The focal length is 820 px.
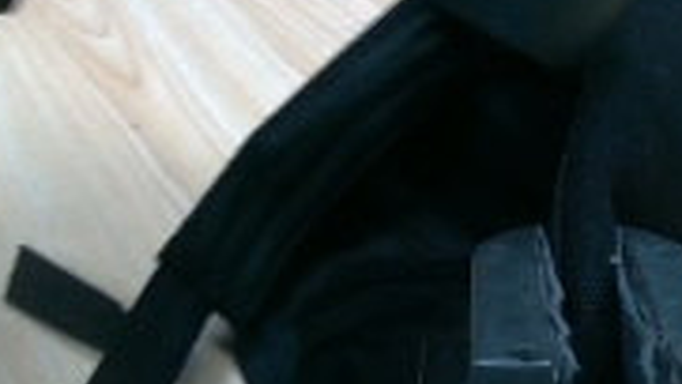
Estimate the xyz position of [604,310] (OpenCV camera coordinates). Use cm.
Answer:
(2.9, 1.3, 8.7)

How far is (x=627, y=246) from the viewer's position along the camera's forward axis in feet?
0.313

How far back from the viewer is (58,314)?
24.3 cm

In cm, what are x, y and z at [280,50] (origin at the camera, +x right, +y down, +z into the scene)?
(-2.2, -5.6, 34.2)

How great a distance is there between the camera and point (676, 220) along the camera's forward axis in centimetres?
11.1

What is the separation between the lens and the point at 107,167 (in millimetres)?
291

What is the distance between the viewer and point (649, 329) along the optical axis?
7.9cm

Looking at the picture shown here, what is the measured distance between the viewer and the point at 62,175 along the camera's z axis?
0.291m

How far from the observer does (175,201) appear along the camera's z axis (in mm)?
276

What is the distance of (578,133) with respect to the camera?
101 mm

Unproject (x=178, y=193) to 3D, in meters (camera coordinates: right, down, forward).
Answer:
(-0.050, 0.001, 0.279)

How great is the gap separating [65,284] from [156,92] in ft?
0.320

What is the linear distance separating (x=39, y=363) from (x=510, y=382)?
0.185 metres

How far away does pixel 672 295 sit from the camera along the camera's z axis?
81 mm
